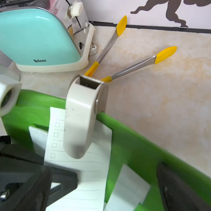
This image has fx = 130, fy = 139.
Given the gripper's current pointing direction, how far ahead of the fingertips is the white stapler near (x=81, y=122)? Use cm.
Something like 2.8 centimetres.
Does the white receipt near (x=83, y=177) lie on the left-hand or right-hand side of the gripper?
Confirmed: left.
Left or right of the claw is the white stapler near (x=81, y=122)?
Confirmed: left.
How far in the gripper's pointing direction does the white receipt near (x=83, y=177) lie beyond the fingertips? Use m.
Approximately 0.028 metres.
